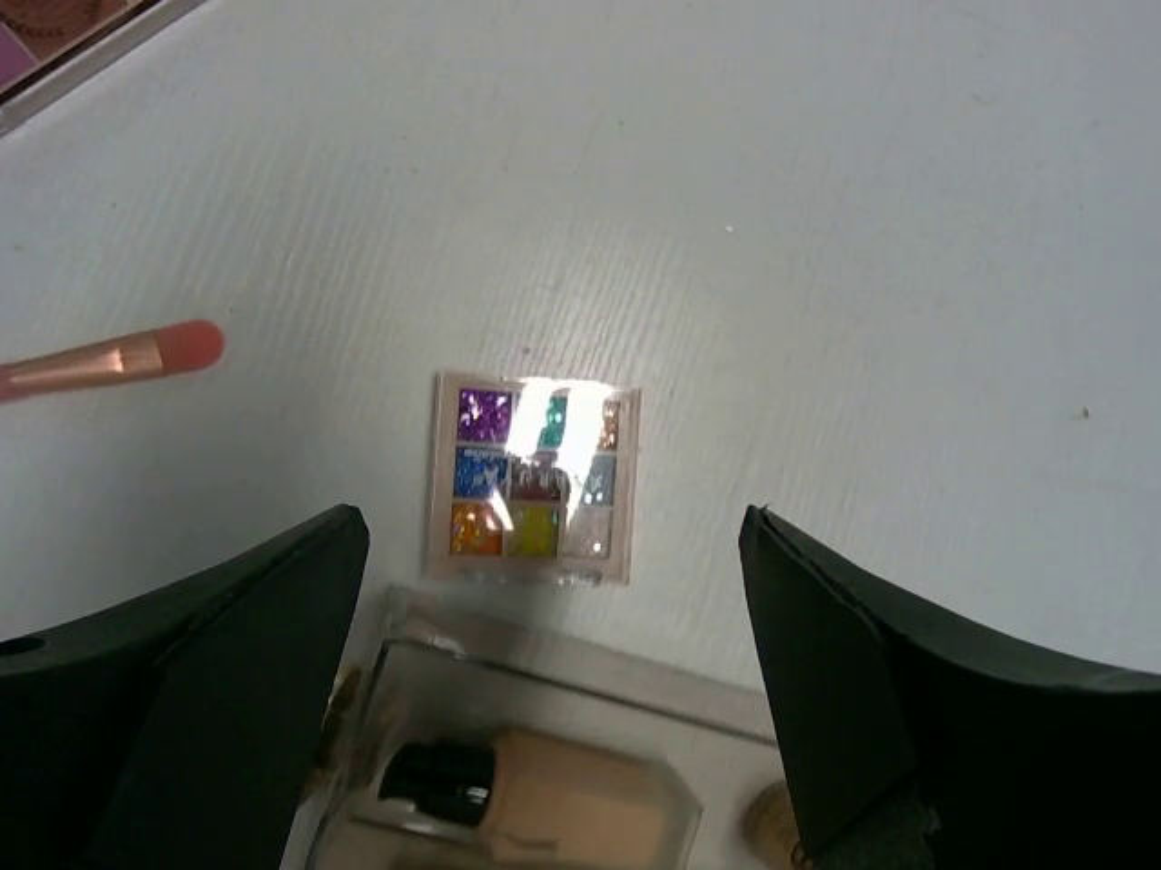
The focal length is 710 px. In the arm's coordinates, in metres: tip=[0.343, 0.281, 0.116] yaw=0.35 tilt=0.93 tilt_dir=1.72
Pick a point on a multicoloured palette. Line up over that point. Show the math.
Multicoloured palette: pixel (534, 481)
Where the gripper would land: (490, 497)
Offset right in the picture ~ 0.015 m
Offset up in the picture ~ 0.006 m
Picture right, in the arm's axes = (cos(yaw), sin(yaw)) = (cos(0.35), sin(0.35)) = (0.939, 0.343)
Picture up, in the arm's axes = (-sin(yaw), cos(yaw)) = (-0.343, 0.939)
Move = offset right * picture right + offset up * picture up = 0.015 * (0.939, 0.343) + 0.006 * (-0.343, 0.939) = (0.012, 0.011) m
New position = tip + move = (0.343, 0.281) + (0.012, 0.011) = (0.355, 0.292) m
Length of the move = sqrt(0.012**2 + 0.011**2) = 0.016 m
Lined up before the move (within 0.02 m)? 0.016 < 0.02, so yes
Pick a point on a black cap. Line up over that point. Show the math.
Black cap: pixel (441, 782)
Where the gripper would land: (490, 497)
Offset right in the picture ~ -0.018 m
Offset up in the picture ~ -0.086 m
Picture right, in the arm's axes = (cos(yaw), sin(yaw)) = (cos(0.35), sin(0.35)) = (0.939, 0.343)
Picture up, in the arm's axes = (-sin(yaw), cos(yaw)) = (-0.343, 0.939)
Move = offset right * picture right + offset up * picture up = -0.018 * (0.939, 0.343) + (-0.086) * (-0.343, 0.939) = (0.013, -0.087) m
New position = tip + move = (0.343, 0.281) + (0.013, -0.087) = (0.356, 0.194) m
Length of the move = sqrt(0.013**2 + (-0.087)**2) = 0.088 m
Lined up before the move (within 0.02 m)? 0.088 >= 0.02, so no
